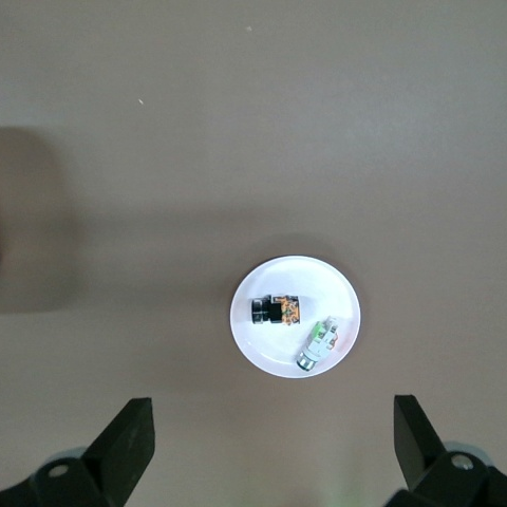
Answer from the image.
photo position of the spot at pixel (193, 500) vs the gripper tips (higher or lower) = lower
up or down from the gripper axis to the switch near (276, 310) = down
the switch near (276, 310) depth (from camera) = 567mm
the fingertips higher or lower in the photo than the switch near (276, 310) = lower
